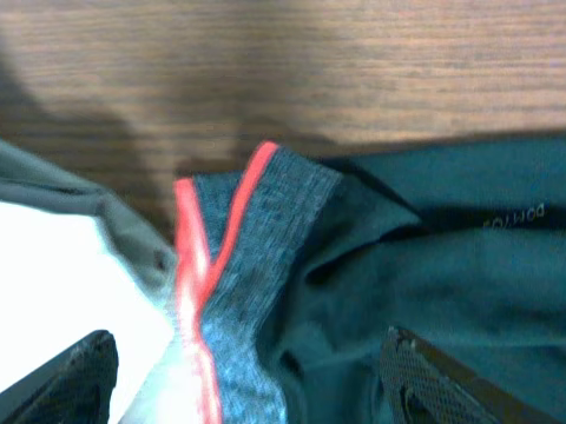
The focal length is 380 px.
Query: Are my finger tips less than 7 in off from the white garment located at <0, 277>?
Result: yes
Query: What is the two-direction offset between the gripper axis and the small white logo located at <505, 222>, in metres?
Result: 0.144 right, 0.027 down
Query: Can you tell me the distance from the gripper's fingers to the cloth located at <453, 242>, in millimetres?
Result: 143
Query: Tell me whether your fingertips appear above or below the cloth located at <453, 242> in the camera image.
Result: below
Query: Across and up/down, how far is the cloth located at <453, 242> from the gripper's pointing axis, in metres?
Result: 0.103 right, 0.026 down
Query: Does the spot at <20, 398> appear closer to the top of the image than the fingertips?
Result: no
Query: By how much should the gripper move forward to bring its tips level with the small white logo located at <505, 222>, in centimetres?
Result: 11.9
